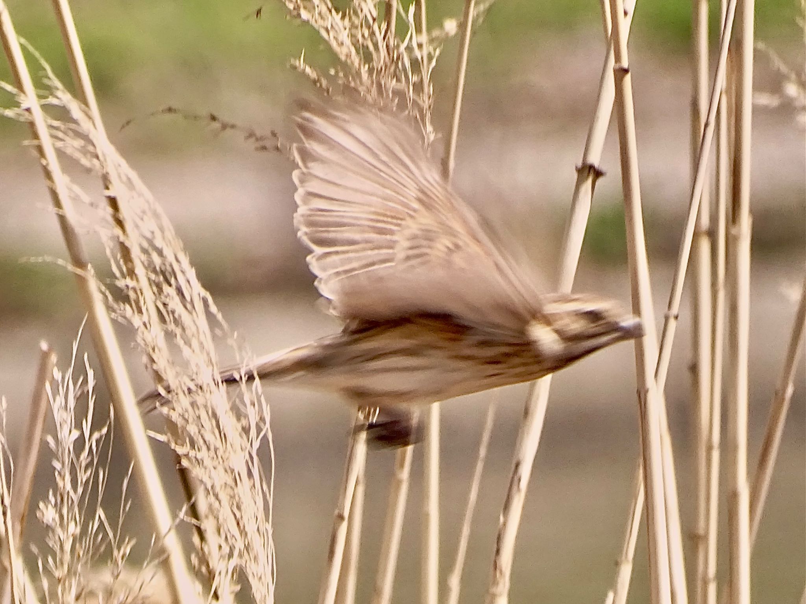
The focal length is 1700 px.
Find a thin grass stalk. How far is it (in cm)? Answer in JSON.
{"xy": [30, 443], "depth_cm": 51.7}
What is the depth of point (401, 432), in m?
0.510
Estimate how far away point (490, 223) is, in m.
0.462
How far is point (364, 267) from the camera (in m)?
0.489
